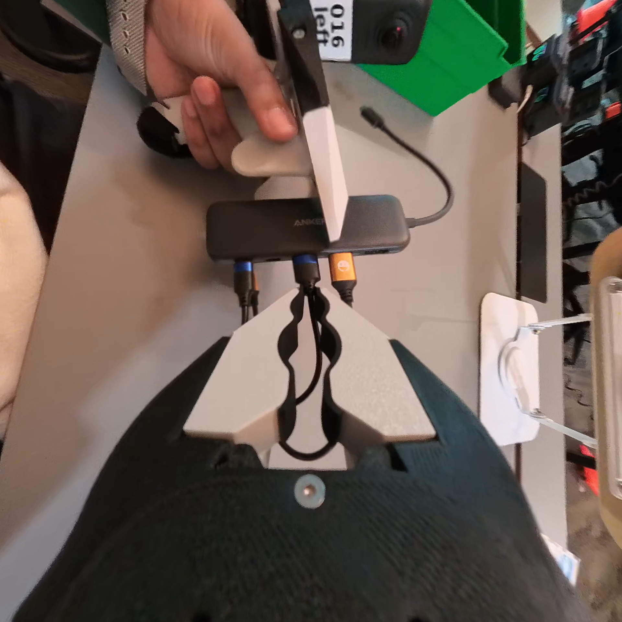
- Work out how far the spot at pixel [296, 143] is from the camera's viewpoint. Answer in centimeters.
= 14.4
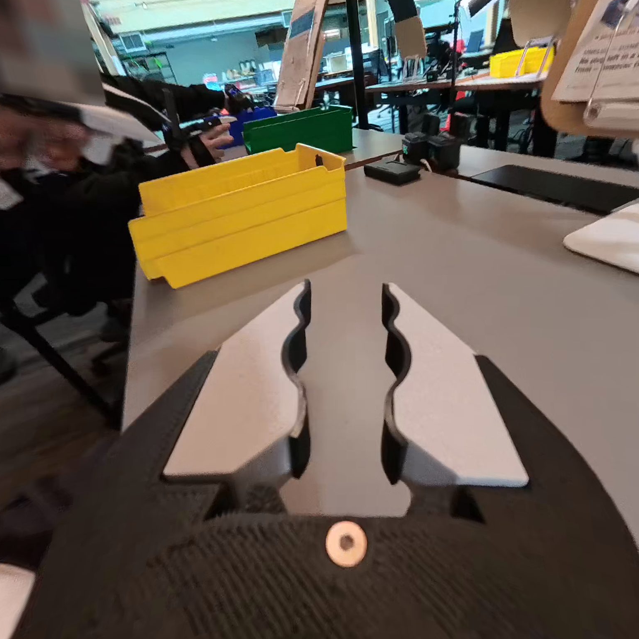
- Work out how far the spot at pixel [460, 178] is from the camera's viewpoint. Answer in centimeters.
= 61.9
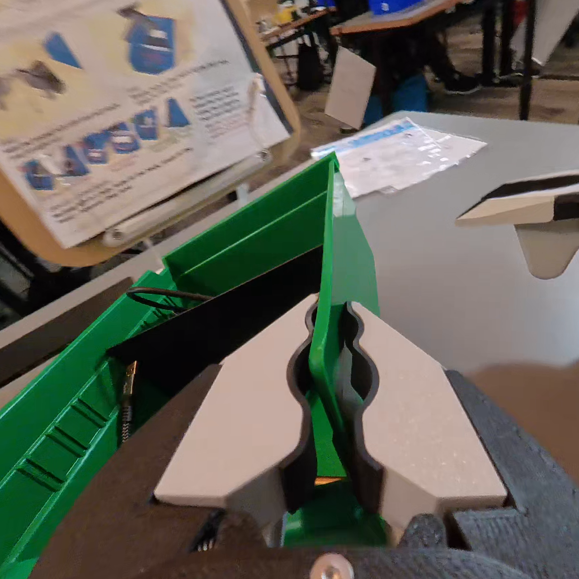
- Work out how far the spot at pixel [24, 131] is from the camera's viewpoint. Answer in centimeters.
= 41.3
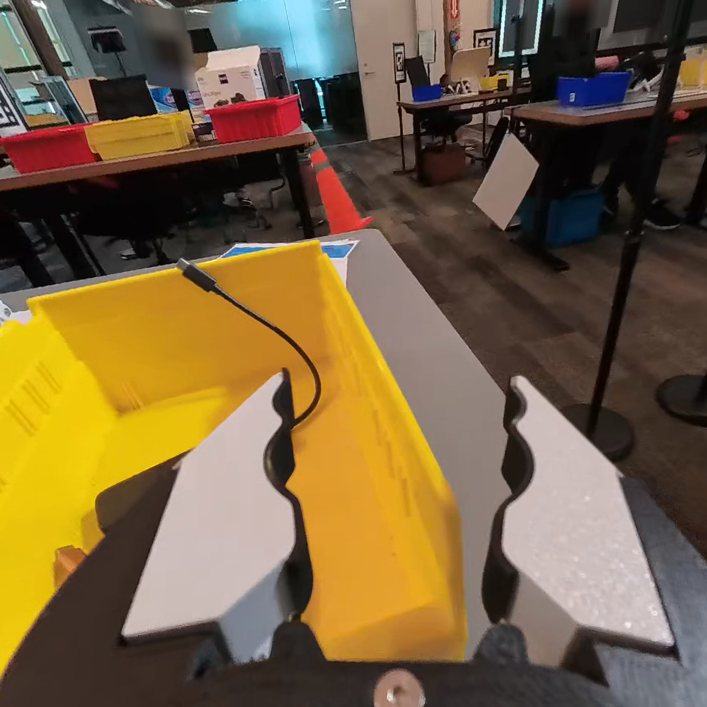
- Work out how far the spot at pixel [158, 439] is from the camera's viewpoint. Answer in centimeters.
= 33.1
